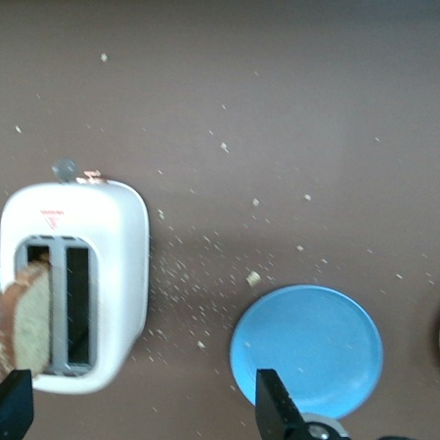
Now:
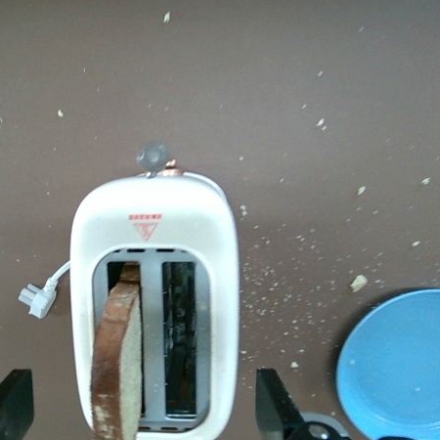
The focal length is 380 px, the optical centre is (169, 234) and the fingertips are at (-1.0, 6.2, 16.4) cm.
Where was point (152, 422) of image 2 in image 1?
[56, 369]
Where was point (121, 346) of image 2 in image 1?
[19, 300]
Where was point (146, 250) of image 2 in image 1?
[54, 238]
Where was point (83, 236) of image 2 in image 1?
[8, 225]
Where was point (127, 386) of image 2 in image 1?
[27, 334]
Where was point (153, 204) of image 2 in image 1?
[58, 204]
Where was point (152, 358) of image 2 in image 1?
[57, 319]
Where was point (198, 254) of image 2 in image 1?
[89, 242]
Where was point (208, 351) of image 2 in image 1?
[97, 315]
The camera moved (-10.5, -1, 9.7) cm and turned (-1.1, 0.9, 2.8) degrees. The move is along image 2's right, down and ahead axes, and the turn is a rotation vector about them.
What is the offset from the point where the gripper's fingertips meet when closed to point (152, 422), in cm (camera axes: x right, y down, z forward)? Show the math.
In image 1: (56, 369)
Lens distortion: small
With the camera's turn undone = (56, 369) rotated by (1.1, -0.9, -2.8) degrees = (57, 367)
Parallax in x = 57 - 152 = -95 px
Pixels from centre = 57 - 169 = -112 px
Depth = (focal length * move right - pixels from centre * move ahead) / parallax = (380 * (-10.5) - (-112) * 9.7) / (-95) = (-3990 - (-1086.4)) / (-95) = -2903.6 / (-95) = 30.6 cm
Right of the camera: about -1.4 cm
Down from the camera: about 15.4 cm
Offset = (right, down, depth) - fingertips = (-1.4, 15.4, 30.6) - (-1.0, 6.2, 16.4) = (-0.4, 9.2, 14.2) cm
Between the fingers? no
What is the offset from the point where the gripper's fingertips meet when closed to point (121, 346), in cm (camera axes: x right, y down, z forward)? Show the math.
In image 1: (19, 300)
Lens distortion: small
With the camera's turn undone = (19, 300) rotated by (1.1, -0.9, -2.8) degrees = (16, 300)
Parallax in x = 16 - 121 = -105 px
Pixels from centre = 16 - 169 = -153 px
Depth = (focal length * move right - pixels from centre * move ahead) / parallax = (380 * (-10.5) - (-153) * 9.7) / (-105) = (-3990 - (-1484.1)) / (-105) = -2505.9 / (-105) = 23.9 cm
Right of the camera = (x - centre x) * depth / focal length = (121 - 169) * 23.9 / 380 = -3.0 cm
Down from the camera = (y - centre y) * depth / focal length = (346 - 234) * 23.9 / 380 = 7.0 cm
Offset = (right, down, depth) - fingertips = (-3.0, 7.0, 23.9) - (-1.0, 6.2, 16.4) = (-2.0, 0.8, 7.5) cm
Between the fingers? no
